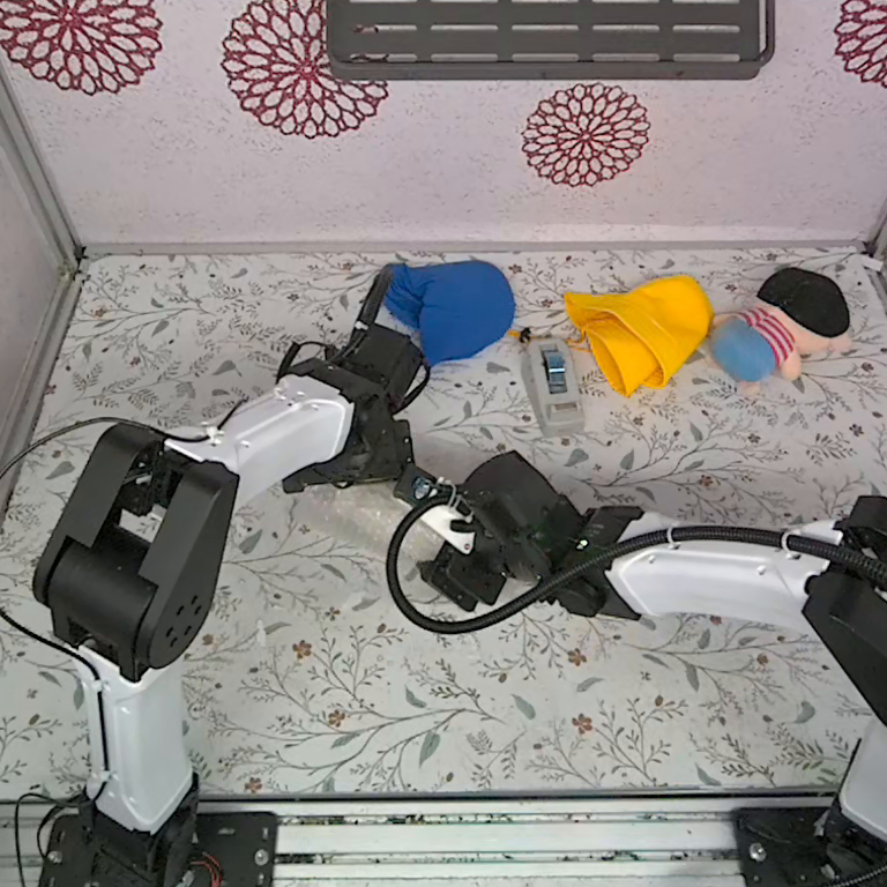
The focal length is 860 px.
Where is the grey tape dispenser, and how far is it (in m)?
(554, 362), 1.040 m
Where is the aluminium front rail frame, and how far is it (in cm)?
(347, 858), 77.2 cm
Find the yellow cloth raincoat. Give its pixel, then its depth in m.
(640, 333), 1.045 m
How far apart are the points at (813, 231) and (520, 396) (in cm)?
54.5
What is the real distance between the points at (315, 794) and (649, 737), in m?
0.320
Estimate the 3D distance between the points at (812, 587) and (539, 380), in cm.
56.6
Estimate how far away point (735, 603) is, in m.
0.571
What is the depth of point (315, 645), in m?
0.881
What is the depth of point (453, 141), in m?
1.148
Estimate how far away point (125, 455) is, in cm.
52.9
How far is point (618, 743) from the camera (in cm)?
82.0
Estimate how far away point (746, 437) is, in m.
1.036
